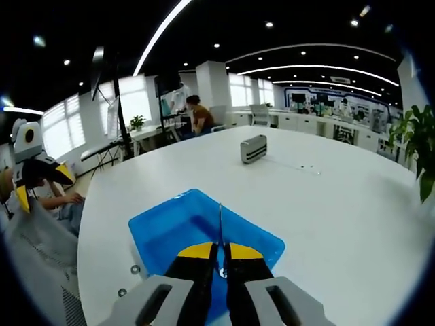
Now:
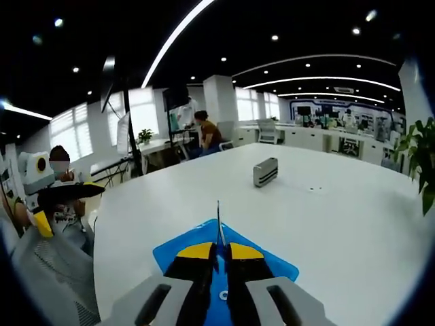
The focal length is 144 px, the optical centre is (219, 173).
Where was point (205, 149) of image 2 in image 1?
[197, 133]
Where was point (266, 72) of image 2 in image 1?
[260, 58]
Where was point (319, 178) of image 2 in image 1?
[310, 158]
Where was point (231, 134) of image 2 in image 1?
[223, 118]
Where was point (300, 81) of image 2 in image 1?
[296, 69]
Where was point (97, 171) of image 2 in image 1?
[87, 156]
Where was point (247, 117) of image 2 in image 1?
[241, 102]
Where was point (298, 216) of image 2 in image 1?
[287, 191]
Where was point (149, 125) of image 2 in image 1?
[141, 112]
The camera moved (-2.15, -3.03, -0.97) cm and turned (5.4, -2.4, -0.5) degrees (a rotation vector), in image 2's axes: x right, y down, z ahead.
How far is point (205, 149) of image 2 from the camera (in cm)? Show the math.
Same point in image 1: (197, 133)
Lens distortion: small
Corrected for the turn = (197, 133) rotated by (-5.4, 2.4, 0.5) degrees = (204, 147)
Parallax in y = 147 - 149 = -2 px, too small to triangulate
Estimated depth: about 206.6 cm
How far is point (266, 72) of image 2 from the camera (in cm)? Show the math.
Same point in image 1: (260, 58)
Lens distortion: too large to triangulate
Estimated depth: about 339.7 cm
